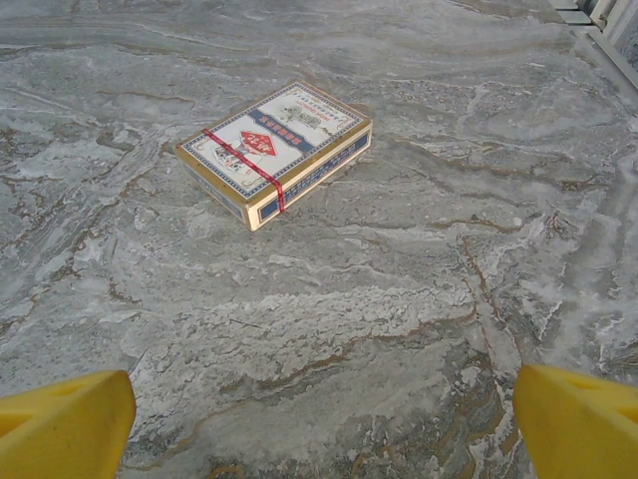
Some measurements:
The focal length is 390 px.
I want to know how far the small card box seen at column 274, row 150 is from the spot at column 400, row 63. 0.142 m
I want to know how far the spot at column 23, row 138 is from the spot at column 522, row 416. 0.279 m
I want to know how far the spot at column 412, row 393 is from the spot at column 240, row 148. 0.137 m
